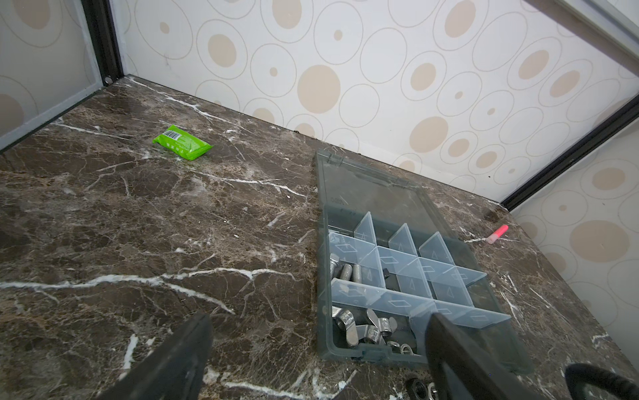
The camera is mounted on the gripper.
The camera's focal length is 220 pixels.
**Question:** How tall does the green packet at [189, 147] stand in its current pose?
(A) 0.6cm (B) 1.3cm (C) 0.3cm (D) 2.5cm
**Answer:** (D)

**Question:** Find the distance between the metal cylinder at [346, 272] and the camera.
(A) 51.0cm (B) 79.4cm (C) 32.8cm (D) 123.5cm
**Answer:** (C)

